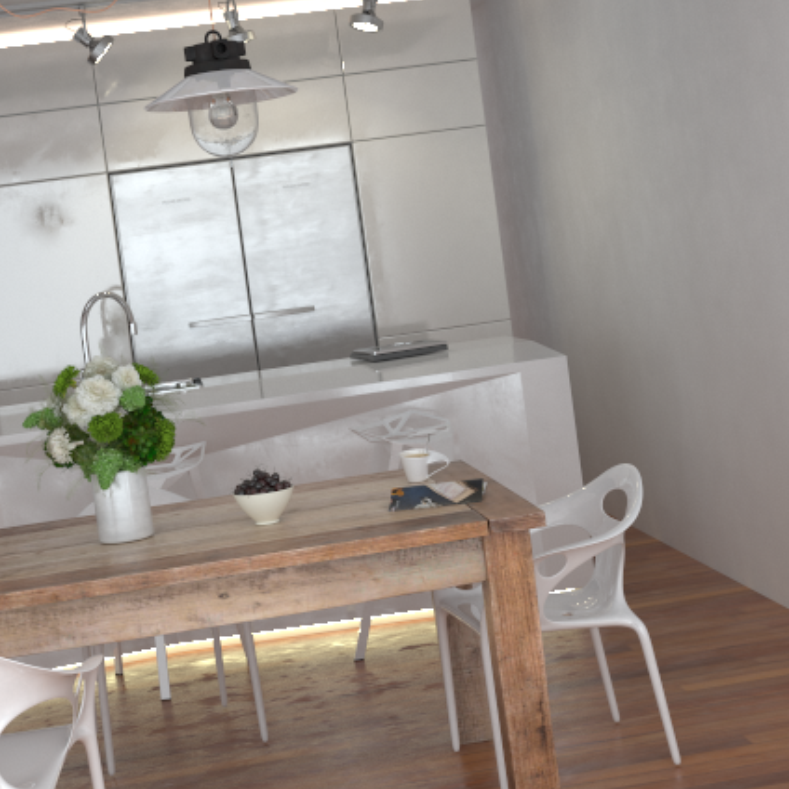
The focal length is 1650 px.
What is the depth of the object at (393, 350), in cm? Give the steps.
Edges: (350, 357), (447, 343)
Actual size ~ 37.8 cm
Size in the image = sqrt((447 - 350)**2 + (357 - 343)**2) = 98 px
Depth = focal length * actual size / size in the image = 1650 * 37.8 / 98 = 636.4 cm
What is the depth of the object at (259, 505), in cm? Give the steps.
Edges: (235, 502), (293, 492)
Actual size ~ 13.8 cm
Size in the image = sqrt((293 - 235)**2 + (502 - 492)**2) = 59 px
Depth = focal length * actual size / size in the image = 1650 * 13.8 / 59 = 385.9 cm
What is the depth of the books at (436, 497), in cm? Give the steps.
Edges: (390, 500), (484, 487)
Actual size ~ 22.7 cm
Size in the image = sqrt((484 - 390)**2 + (500 - 487)**2) = 95 px
Depth = focal length * actual size / size in the image = 1650 * 22.7 / 95 = 394.3 cm
